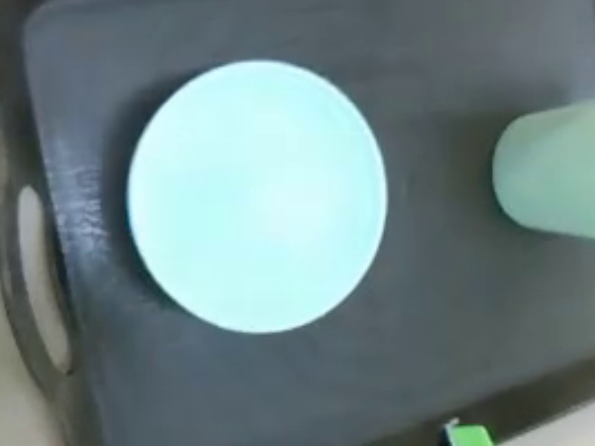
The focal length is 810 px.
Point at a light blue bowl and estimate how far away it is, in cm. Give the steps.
Location: (257, 195)
Endpoints: (256, 61), (256, 333)
Apparent size = 333 - 61 = 272 px
Physical size ≈ 11.4 cm
Depth = focal length · physical size / apparent size = 810 · 11.4 / 272 = 33.9 cm
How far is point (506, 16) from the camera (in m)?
0.451
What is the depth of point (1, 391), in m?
0.355
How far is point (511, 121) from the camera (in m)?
0.452
